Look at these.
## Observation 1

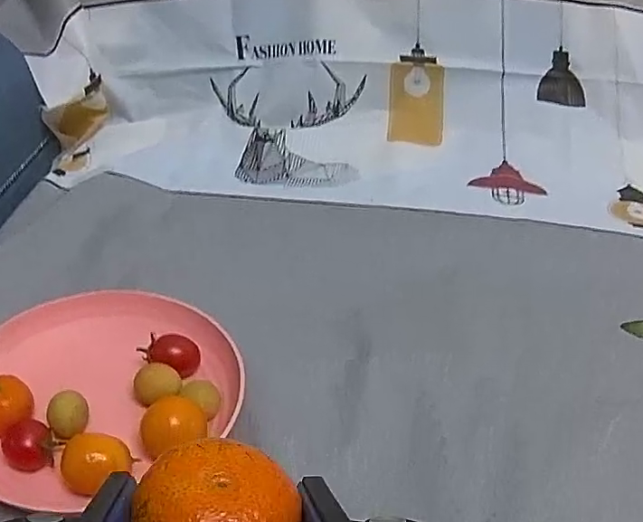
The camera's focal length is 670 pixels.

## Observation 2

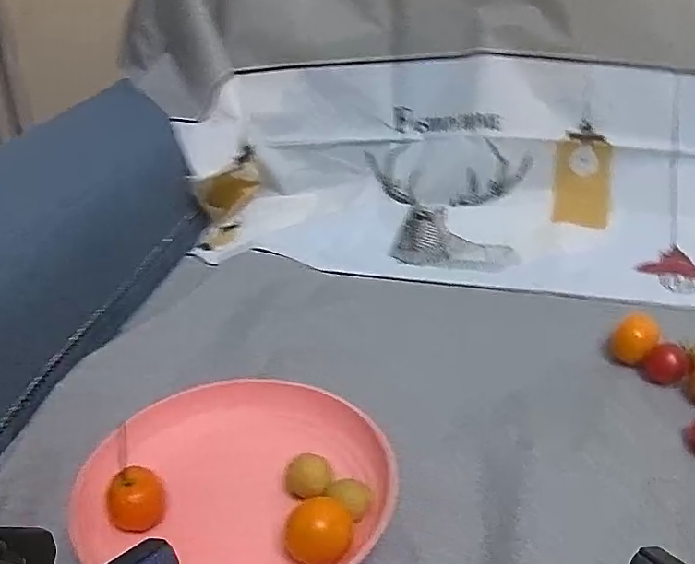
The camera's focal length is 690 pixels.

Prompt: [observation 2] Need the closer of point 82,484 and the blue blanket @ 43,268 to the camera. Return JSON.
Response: {"result": "point 82,484"}

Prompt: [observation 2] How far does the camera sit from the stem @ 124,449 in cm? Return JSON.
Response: {"result_cm": 43.8}

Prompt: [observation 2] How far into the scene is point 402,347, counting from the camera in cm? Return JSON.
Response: {"result_cm": 54.6}

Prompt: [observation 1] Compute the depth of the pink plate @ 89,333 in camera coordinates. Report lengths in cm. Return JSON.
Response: {"result_cm": 47.0}

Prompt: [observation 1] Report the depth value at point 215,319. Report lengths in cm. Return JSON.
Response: {"result_cm": 50.4}

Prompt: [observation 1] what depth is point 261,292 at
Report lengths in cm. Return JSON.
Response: {"result_cm": 53.4}

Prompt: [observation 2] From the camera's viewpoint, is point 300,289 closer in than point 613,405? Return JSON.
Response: {"result": false}

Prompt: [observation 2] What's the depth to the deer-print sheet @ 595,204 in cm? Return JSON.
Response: {"result_cm": 69.2}

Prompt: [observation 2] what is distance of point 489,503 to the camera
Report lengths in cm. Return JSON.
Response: {"result_cm": 39.4}

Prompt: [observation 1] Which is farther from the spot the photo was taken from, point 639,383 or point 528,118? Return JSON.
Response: {"result": "point 528,118"}

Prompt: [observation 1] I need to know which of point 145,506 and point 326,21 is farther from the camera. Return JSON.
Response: {"result": "point 326,21"}

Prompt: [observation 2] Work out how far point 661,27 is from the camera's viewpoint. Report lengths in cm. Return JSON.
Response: {"result_cm": 64.3}

